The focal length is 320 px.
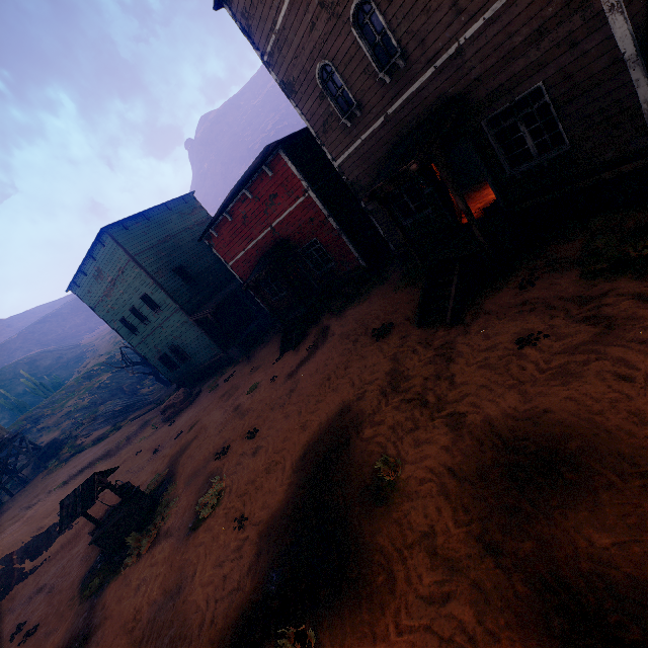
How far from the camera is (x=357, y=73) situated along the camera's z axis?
29.9 ft

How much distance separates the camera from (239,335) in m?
22.5

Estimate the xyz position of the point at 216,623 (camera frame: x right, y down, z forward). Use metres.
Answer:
(-1.89, 5.23, 5.67)

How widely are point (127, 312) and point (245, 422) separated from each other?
16.3 m

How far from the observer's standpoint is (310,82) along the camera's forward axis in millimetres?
10375

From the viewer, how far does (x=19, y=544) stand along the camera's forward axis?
15531 mm

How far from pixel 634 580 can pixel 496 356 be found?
3767 mm

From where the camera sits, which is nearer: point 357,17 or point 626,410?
point 626,410

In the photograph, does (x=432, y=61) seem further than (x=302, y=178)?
No

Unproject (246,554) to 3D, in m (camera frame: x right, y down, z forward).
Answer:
(-1.56, 4.64, 6.53)

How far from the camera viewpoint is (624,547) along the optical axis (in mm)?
3213

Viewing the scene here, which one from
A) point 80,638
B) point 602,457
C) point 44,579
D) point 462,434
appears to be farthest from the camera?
point 44,579

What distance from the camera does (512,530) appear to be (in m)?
3.91

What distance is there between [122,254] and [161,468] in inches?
508

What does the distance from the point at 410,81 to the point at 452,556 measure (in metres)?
10.2

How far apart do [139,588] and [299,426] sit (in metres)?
5.59

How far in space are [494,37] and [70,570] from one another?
2065cm

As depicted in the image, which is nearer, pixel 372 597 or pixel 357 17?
pixel 372 597

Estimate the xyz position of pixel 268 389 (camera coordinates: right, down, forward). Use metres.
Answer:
(-2.24, 2.65, 13.16)

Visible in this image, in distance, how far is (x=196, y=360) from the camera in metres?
23.6

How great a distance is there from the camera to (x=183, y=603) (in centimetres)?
658

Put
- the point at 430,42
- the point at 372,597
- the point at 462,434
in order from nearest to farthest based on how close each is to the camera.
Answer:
1. the point at 372,597
2. the point at 462,434
3. the point at 430,42

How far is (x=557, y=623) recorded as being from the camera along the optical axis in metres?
3.10
